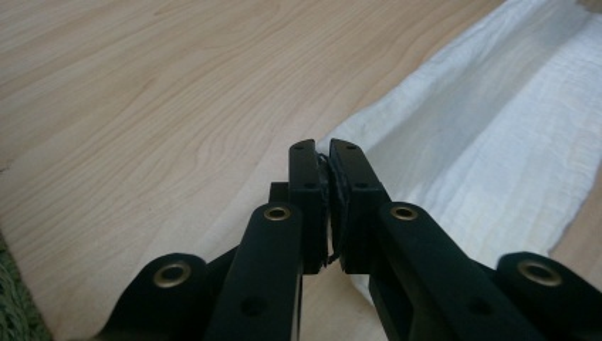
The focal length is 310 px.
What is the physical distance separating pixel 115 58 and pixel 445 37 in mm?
255

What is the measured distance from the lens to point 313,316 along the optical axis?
0.486ft

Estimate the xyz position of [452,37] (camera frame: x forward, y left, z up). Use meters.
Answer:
(0.244, -0.120, 0.106)

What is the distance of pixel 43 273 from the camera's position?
156 millimetres

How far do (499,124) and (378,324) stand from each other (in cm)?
14.8

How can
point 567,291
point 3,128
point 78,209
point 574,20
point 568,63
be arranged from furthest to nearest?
point 574,20, point 568,63, point 3,128, point 78,209, point 567,291

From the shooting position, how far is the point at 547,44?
23.6 cm

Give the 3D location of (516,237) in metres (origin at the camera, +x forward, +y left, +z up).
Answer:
(0.164, -0.116, -0.036)

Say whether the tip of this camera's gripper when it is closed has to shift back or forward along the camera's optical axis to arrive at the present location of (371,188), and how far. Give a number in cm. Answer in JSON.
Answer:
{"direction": "back", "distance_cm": 3.1}

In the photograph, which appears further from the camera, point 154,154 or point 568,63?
point 568,63

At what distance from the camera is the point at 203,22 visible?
0.822 ft

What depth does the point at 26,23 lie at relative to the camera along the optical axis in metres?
0.248

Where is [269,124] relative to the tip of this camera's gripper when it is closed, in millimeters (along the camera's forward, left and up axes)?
(90, 31, 32)

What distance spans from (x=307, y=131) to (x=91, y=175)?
5.25 inches

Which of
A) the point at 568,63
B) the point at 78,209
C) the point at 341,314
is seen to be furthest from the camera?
the point at 568,63

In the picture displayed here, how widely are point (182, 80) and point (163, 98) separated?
20 millimetres

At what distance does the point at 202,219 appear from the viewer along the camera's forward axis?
0.171 meters

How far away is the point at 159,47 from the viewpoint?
9.28 inches

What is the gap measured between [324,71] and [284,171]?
3.42 inches

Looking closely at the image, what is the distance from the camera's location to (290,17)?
0.834 ft

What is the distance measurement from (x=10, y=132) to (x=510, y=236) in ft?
1.008

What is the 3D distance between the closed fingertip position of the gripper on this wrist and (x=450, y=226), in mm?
95

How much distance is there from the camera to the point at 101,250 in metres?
0.162

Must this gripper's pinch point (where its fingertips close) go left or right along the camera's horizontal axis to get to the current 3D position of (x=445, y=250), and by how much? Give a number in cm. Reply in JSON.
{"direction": "right", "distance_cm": 1.9}

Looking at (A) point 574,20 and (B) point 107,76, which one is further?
(A) point 574,20

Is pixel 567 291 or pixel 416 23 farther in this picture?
pixel 416 23

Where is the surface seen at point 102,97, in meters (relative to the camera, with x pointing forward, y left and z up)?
(0.212, 0.137, 0.051)
